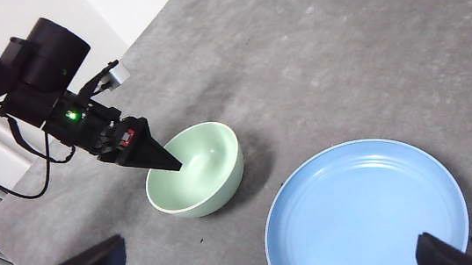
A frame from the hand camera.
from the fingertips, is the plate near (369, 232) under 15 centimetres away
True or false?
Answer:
false
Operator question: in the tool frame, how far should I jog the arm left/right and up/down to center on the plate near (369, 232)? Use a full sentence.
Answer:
Aligning the claw with the plate near (369, 232) in the tool frame takes 10.0 centimetres to the right and 15.0 centimetres down.
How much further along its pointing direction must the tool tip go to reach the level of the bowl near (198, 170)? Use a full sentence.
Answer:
Projected onto the approach axis, the distance from the fingertips to the bowl near (198, 170) comes to 39.6 centimetres.
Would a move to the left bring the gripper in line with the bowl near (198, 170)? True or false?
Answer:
true
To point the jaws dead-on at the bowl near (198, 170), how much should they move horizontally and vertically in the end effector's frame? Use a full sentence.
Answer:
The in-plane displacement from the gripper axis to the bowl near (198, 170) amounts to 10.0 centimetres to the left and 15.0 centimetres down.
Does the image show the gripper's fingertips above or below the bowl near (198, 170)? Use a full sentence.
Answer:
In the image, the gripper's fingertips are below the bowl near (198, 170).
